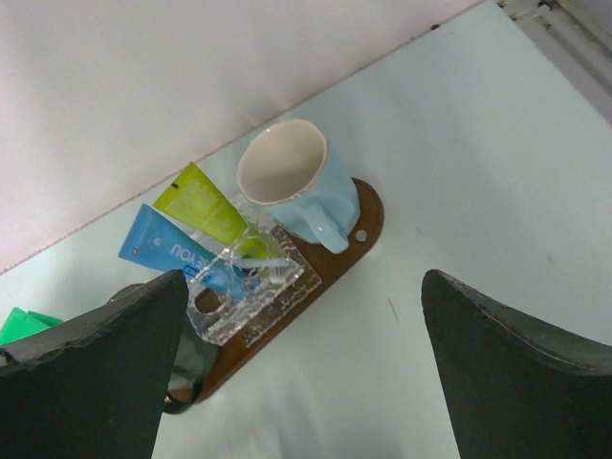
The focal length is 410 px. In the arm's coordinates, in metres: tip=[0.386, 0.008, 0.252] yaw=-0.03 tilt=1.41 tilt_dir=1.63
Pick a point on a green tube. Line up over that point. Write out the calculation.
Green tube: at (192, 201)
Going straight down, the gripper lands at: (443, 378)
Offset right in the image ≈ -0.146 m
Offset up in the image ≈ 0.125 m
Image right, in the arm's axes = (cos(yaw), sin(yaw)) = (cos(-0.03), sin(-0.03)) = (1.000, -0.030)
Image up, in the arm's axes = (-sin(yaw), cos(yaw)) = (0.030, 1.000)
Move = offset right × image right + offset up × image up = -0.146 × (1.000, -0.030) + 0.125 × (0.030, 1.000) = (-0.142, 0.129) m
New position = tip + move = (0.386, 0.008) + (-0.142, 0.129) = (0.244, 0.137) m
Distance to move = √((-0.142)² + 0.129²) = 0.192 m
Lined up before moving (within 0.02 m)? 0.192 ≥ 0.02, so no
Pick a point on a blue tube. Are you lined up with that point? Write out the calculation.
Blue tube: at (159, 248)
Going straight down, the gripper lands at: (443, 378)
Offset right in the image ≈ -0.179 m
Offset up in the image ≈ 0.092 m
Image right, in the arm's axes = (cos(yaw), sin(yaw)) = (cos(-0.03), sin(-0.03)) = (1.000, -0.030)
Image up, in the arm's axes = (-sin(yaw), cos(yaw)) = (0.030, 1.000)
Move = offset right × image right + offset up × image up = -0.179 × (1.000, -0.030) + 0.092 × (0.030, 1.000) = (-0.176, 0.097) m
New position = tip + move = (0.386, 0.008) + (-0.176, 0.097) = (0.210, 0.105) m
Distance to move = √((-0.176)² + 0.097²) = 0.201 m
Lined up (within 0.02 m)? 0.201 ≥ 0.02, so no
